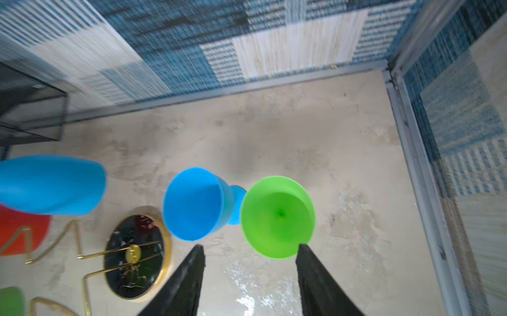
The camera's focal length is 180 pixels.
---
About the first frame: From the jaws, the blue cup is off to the left as seen in the photo.
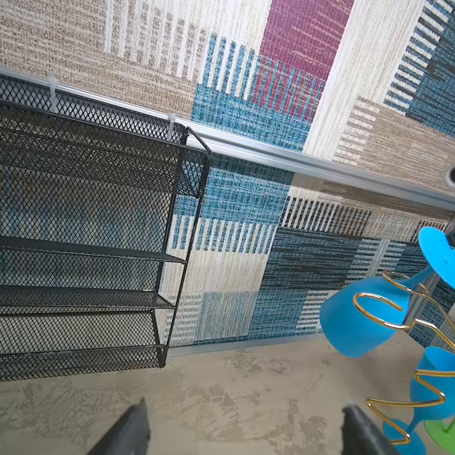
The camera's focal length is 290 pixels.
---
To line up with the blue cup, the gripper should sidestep right.
